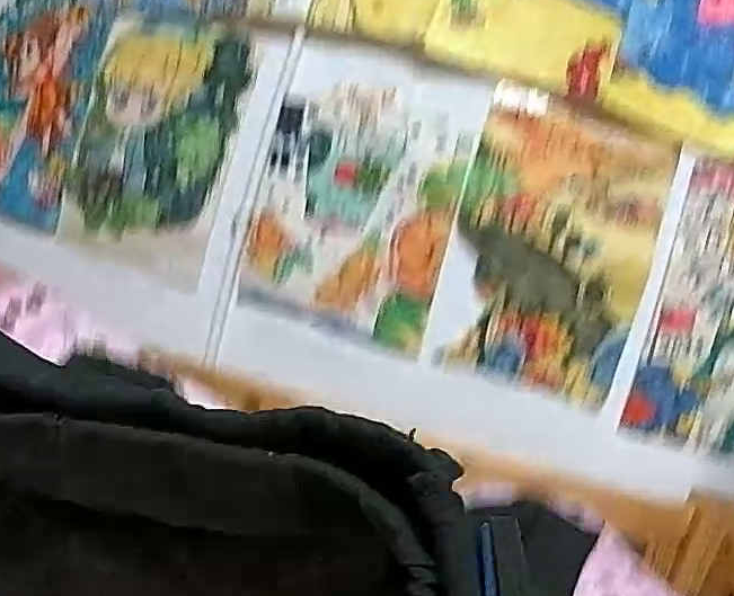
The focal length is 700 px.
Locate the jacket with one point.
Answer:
(43, 490)

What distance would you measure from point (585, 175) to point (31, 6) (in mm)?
903

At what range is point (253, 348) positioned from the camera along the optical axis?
3.098 ft

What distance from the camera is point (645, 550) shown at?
2.628 feet

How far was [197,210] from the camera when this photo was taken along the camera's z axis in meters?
0.944

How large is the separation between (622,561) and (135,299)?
0.732 metres

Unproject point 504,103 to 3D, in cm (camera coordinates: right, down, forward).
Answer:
(17.2, -25.3, 86.1)

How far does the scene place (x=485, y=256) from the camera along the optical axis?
88.1 centimetres

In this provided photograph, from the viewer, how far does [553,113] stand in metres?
0.851

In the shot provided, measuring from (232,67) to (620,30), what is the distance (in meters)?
0.522

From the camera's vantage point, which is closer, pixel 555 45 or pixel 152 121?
pixel 555 45

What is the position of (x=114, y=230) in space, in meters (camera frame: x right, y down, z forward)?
(-0.369, -0.103, 0.968)

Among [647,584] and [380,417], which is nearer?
[647,584]

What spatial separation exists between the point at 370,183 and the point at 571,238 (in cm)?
26.8

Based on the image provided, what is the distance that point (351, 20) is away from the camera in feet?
2.879

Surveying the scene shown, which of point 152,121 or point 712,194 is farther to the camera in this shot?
point 152,121

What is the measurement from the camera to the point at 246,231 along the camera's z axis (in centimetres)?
93.4

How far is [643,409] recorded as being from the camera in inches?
33.79
